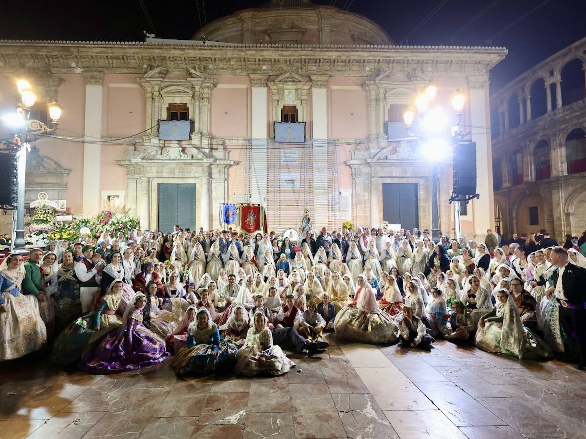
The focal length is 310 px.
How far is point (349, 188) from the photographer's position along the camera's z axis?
1468 centimetres

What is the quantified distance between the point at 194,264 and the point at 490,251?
9.70 m

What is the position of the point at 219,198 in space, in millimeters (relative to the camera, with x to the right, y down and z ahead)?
(-3366, -974, 14191)

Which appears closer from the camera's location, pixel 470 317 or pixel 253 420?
pixel 253 420

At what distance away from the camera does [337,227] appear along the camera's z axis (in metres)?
14.5

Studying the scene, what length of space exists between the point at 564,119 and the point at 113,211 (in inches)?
953

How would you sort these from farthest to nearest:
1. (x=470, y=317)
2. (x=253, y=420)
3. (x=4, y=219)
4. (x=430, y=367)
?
(x=4, y=219), (x=470, y=317), (x=430, y=367), (x=253, y=420)

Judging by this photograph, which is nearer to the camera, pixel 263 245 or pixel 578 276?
pixel 578 276

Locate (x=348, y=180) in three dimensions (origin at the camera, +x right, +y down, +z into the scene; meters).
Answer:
(2.56, -1.83, 14.71)

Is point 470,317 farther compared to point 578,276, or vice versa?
point 470,317

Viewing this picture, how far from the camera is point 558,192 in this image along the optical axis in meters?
18.2

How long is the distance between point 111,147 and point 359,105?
11727mm

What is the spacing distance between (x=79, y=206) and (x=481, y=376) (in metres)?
15.6

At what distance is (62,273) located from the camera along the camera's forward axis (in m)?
5.21

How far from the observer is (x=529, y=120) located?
66.0ft

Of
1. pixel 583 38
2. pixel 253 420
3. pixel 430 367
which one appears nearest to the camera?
pixel 253 420

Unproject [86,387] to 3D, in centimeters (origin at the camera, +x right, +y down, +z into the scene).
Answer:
(-255, 207, 377)

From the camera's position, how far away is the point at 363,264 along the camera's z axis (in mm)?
9452

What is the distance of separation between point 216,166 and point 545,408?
13.3m

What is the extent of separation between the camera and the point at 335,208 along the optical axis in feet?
47.6

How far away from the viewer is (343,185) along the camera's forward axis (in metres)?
14.7

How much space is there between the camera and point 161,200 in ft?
46.5

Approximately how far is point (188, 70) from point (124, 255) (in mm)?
11268
